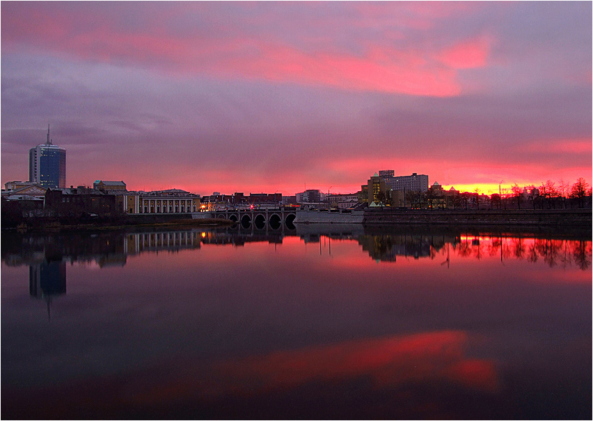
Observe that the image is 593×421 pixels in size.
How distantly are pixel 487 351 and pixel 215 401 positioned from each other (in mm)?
6138

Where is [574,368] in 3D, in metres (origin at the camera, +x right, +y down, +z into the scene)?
(5.66, 3.23, 7.93)

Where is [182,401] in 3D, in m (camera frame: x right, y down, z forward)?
(-1.97, 3.32, 6.73)

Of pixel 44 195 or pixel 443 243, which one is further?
pixel 44 195

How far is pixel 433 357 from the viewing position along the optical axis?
8570 mm

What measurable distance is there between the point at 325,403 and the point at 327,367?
1369mm

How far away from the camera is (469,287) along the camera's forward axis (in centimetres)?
1589

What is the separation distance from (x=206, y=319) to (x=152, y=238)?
34.5m

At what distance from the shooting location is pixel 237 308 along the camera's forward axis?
41.9ft

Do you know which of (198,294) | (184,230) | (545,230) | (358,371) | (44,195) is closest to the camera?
(358,371)

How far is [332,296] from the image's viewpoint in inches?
570

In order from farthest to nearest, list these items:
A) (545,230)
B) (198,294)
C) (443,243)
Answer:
(545,230) → (443,243) → (198,294)

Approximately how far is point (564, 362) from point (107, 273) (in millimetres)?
19405

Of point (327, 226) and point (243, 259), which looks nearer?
point (243, 259)

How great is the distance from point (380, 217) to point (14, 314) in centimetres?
6578

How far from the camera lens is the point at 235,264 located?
24062mm

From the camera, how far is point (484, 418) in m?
6.24

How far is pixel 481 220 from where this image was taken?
57500 mm

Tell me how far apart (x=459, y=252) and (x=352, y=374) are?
2234 centimetres

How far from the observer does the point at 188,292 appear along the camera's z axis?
15.6m

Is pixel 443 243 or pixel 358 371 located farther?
pixel 443 243

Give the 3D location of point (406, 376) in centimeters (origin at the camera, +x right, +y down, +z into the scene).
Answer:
(214, 325, 761)

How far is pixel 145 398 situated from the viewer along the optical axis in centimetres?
685
